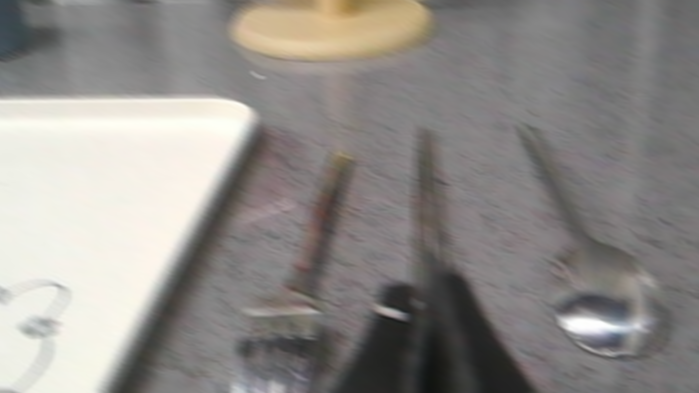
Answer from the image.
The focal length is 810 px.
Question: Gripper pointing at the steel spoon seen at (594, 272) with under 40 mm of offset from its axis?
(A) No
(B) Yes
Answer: (A) No

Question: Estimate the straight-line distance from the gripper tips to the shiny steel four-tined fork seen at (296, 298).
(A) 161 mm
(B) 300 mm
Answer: (A) 161 mm

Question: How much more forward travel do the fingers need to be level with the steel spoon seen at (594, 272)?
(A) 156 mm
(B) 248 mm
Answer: (A) 156 mm

